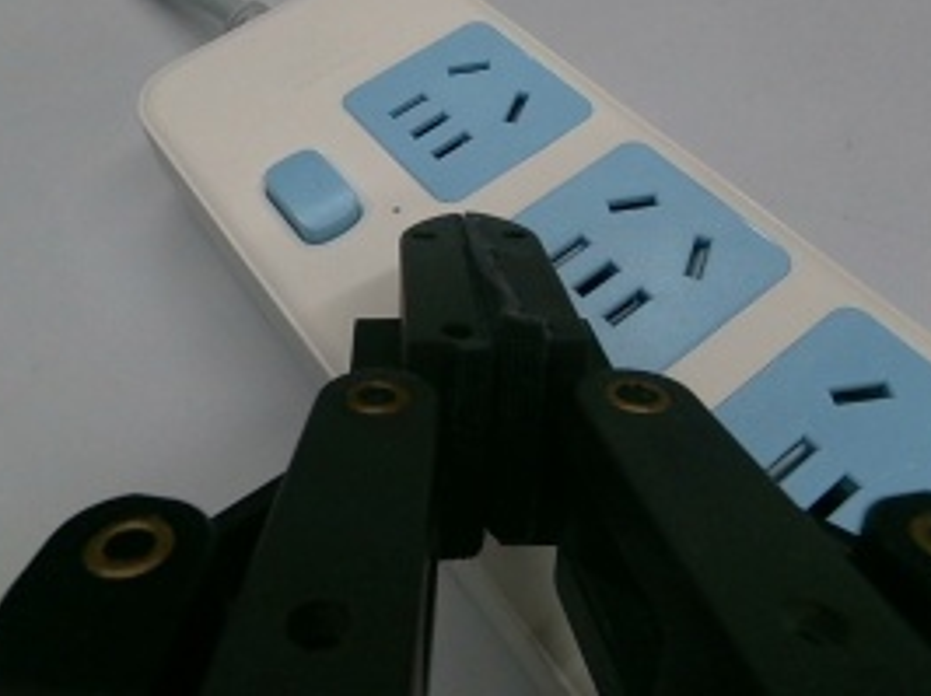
Question: What depth would a depth sensor at the camera report for the blue switch in centimetres?
Answer: 12.6 cm.

Question: open gripper how much for the blue switch in centimetres?
Answer: Around 1.1 cm across.

